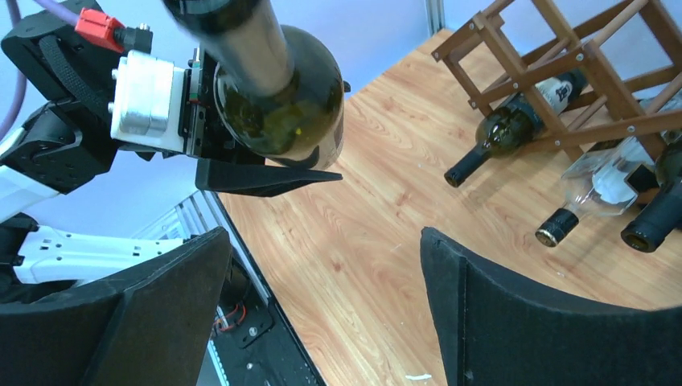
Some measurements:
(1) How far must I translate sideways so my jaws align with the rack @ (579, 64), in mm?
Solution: Right by 282mm
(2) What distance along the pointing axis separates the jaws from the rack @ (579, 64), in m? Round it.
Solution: 0.28m
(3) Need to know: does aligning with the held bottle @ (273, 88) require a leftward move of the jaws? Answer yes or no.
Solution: Yes
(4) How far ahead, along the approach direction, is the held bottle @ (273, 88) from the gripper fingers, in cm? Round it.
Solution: 6cm
